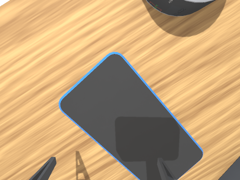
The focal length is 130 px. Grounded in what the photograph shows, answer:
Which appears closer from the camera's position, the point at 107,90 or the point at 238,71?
the point at 107,90

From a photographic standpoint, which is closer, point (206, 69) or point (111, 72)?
point (111, 72)

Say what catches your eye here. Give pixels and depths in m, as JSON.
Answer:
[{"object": "phone", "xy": [129, 120], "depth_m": 0.126}]

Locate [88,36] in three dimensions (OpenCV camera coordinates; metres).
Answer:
(-0.029, -0.049, 0.114)

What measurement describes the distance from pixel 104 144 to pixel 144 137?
0.042 meters

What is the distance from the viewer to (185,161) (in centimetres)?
14.4

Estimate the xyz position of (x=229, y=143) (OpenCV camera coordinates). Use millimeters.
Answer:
(138, 67, 158)

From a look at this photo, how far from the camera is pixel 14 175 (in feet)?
0.427

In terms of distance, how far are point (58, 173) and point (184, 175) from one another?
151 mm

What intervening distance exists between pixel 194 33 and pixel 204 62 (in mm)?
33

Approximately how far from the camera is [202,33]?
0.418 ft

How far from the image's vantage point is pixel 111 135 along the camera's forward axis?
0.126 m

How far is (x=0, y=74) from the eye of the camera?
0.111 meters

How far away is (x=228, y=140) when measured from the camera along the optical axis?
0.515ft

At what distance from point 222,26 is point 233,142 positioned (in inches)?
5.52

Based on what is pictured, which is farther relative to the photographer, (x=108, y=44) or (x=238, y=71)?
(x=238, y=71)

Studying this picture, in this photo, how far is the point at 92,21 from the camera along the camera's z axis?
0.113 meters

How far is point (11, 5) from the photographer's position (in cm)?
10.3
